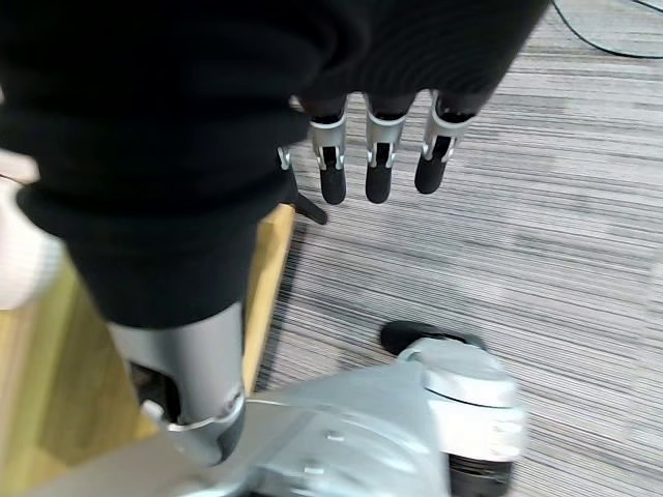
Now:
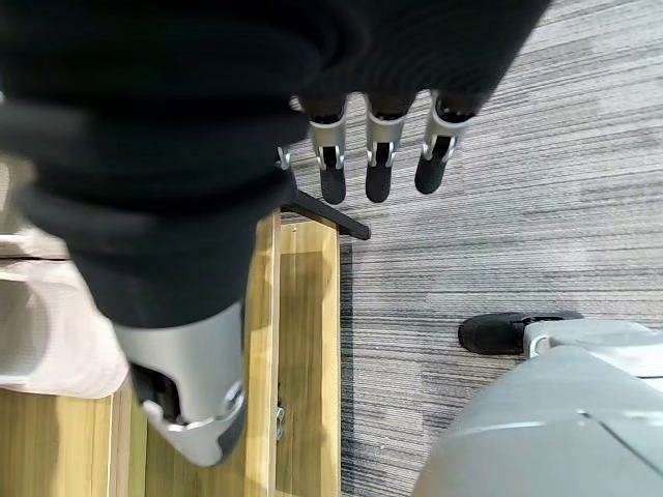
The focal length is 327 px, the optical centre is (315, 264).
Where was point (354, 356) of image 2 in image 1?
[283, 330]
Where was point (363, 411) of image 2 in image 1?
[279, 381]
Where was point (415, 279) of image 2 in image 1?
[357, 273]
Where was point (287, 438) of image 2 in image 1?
hidden
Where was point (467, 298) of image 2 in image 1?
[396, 303]
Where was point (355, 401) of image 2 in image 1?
[274, 370]
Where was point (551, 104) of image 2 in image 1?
[515, 149]
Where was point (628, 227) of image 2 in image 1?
[542, 276]
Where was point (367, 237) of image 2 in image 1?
[323, 222]
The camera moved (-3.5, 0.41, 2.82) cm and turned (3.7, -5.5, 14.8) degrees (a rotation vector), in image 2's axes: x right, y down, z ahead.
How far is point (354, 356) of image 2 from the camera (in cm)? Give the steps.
Same point in image 1: (283, 330)
Lens distortion: small
Without the rotation = (283, 330) rotated by (-3.7, 5.5, -14.8) degrees = (335, 354)
Shift in x = 335 − 354 = -19 px
Pixels from centre = 335 − 315 = 20 px
Depth = (focal length × move right − pixels from centre × move ahead) / shift = (327 × (-3.5) − 20 × 2.82) / (-19) = (-1144.5 − 56.4) / (-19) = -1200.9 / (-19) = 63.2 cm
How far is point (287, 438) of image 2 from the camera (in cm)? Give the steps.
Same point in image 1: hidden, so can't triangulate
Depth ≈ 57.4 cm
